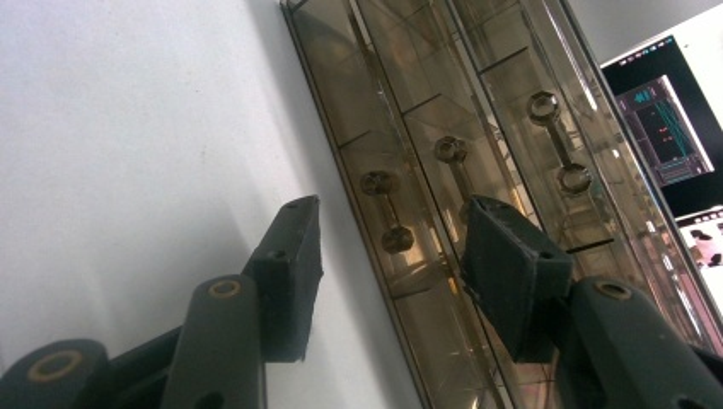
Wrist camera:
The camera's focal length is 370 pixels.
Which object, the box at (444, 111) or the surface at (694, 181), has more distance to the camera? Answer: The surface at (694, 181)
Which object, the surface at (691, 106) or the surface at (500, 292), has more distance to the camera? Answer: The surface at (691, 106)
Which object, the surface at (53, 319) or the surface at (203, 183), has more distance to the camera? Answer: The surface at (203, 183)
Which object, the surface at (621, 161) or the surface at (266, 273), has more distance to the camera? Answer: The surface at (621, 161)
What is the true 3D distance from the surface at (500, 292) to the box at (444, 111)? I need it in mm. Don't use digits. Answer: Eighty-three millimetres
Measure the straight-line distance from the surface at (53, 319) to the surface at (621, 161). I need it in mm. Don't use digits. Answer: One hundred fifty millimetres
